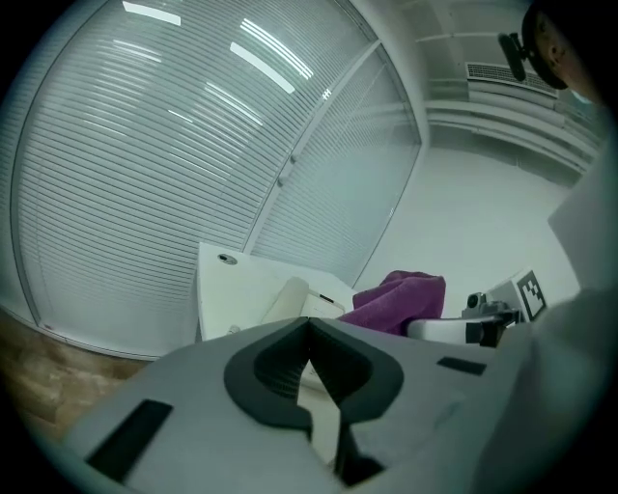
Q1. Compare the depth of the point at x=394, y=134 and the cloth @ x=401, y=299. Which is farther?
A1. The point at x=394, y=134, I'd say.

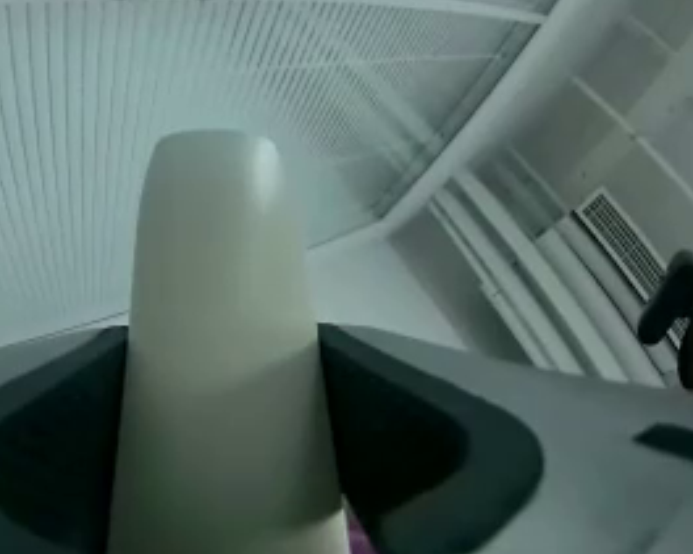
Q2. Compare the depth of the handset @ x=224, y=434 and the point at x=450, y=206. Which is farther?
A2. The point at x=450, y=206, I'd say.

